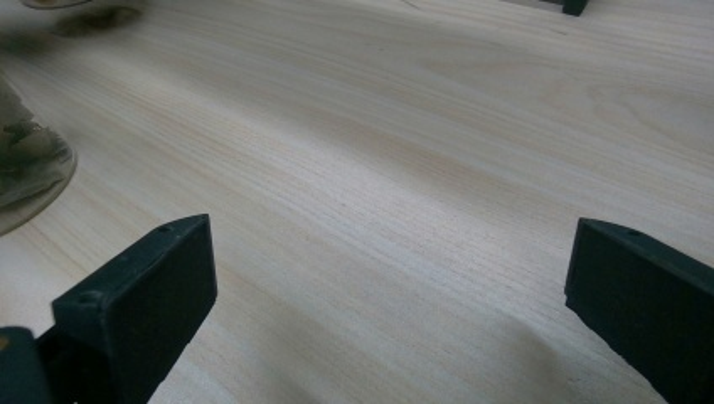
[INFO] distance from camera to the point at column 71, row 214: 14.5 cm
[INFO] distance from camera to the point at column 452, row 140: 15.1 cm
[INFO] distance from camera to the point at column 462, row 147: 14.9 cm
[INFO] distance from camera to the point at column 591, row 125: 15.0 cm
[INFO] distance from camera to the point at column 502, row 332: 10.5 cm
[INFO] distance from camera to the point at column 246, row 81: 18.9 cm
